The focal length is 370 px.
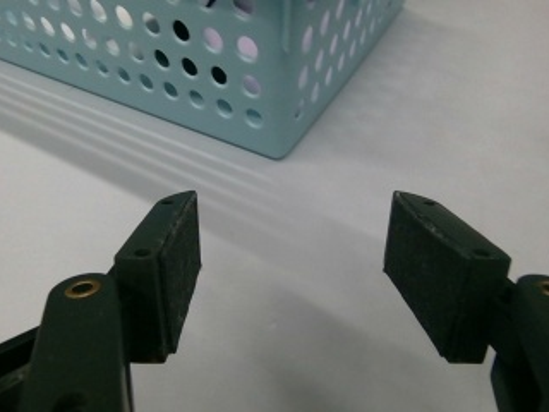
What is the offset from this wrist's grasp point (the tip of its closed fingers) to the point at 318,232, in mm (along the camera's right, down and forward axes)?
(12, 4, 38)

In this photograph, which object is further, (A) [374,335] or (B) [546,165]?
(B) [546,165]

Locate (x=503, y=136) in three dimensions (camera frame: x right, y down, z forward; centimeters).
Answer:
(11.3, -3.4, 18.6)

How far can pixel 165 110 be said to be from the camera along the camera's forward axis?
187 millimetres

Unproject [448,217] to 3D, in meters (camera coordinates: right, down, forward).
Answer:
(0.040, 0.003, 0.087)

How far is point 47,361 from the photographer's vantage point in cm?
5.0

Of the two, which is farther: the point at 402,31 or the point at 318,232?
the point at 402,31

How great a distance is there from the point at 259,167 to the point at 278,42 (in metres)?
0.061

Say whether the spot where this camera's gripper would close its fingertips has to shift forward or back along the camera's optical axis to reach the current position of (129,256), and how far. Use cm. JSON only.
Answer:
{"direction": "back", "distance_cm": 4.4}

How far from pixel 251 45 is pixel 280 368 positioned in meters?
0.110

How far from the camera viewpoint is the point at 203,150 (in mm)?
181

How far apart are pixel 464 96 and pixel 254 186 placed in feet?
0.426

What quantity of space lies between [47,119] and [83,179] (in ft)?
0.188

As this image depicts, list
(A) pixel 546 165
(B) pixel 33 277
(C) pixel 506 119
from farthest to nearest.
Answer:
(C) pixel 506 119 > (A) pixel 546 165 > (B) pixel 33 277

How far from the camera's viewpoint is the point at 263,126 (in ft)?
0.525

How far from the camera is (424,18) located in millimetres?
263

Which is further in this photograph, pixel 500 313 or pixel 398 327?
pixel 398 327

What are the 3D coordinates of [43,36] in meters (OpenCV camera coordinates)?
(-0.122, -0.090, 0.193)

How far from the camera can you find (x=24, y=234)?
0.498 feet

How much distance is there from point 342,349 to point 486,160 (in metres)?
0.116

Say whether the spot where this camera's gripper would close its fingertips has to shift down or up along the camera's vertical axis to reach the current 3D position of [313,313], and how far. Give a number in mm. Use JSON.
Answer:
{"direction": "down", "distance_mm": 31}

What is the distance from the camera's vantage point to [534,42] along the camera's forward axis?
0.794 feet

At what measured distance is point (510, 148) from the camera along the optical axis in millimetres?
181

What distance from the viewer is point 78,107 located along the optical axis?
20.5 centimetres

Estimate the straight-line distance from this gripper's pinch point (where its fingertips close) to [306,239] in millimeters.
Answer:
38

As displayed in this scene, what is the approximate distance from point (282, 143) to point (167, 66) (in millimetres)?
62

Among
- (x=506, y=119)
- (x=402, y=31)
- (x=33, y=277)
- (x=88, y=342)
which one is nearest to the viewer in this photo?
(x=88, y=342)
